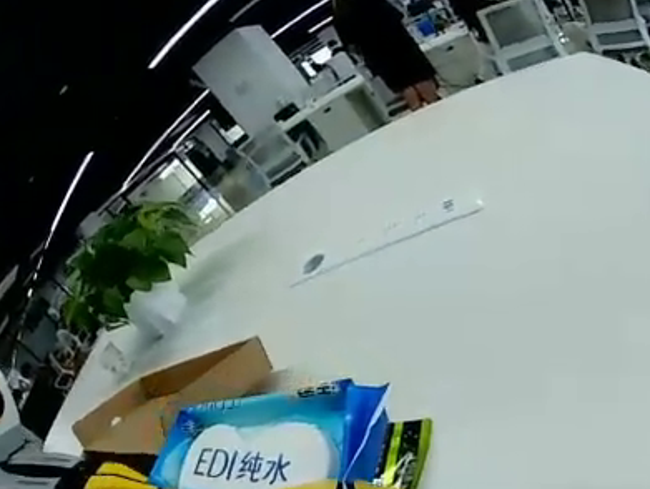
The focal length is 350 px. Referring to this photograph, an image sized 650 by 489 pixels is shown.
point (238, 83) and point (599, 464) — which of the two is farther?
point (238, 83)

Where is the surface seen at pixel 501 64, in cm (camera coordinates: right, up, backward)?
(111.3, 126.6, -191.3)

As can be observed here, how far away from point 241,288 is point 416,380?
1.479ft

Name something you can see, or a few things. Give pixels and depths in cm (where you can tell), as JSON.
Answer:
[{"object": "dark green packet", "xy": [403, 453], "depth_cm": 20.6}, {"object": "box", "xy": [170, 390]}]

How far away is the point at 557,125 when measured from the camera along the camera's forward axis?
0.424 metres

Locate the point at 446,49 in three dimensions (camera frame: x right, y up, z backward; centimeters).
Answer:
(92.7, 164.2, -243.0)

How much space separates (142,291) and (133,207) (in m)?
0.207

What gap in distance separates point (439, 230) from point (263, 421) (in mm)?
305

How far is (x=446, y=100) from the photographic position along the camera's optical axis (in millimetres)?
837

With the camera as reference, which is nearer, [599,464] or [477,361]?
[599,464]

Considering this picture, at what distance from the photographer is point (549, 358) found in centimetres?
19.4

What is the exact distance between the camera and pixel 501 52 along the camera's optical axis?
1.867 metres

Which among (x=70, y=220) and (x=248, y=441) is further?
(x=70, y=220)

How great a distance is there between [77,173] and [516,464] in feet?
19.943

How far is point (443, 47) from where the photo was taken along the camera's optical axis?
7.983 feet

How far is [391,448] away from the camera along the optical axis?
21.5 centimetres

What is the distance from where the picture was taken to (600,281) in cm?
20.9

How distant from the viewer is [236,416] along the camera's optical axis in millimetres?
174
